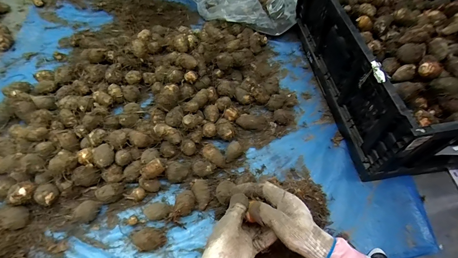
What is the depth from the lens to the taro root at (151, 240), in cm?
48.1
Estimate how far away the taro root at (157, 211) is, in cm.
51.3
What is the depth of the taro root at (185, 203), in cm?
52.3
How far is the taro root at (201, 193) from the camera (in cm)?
54.0
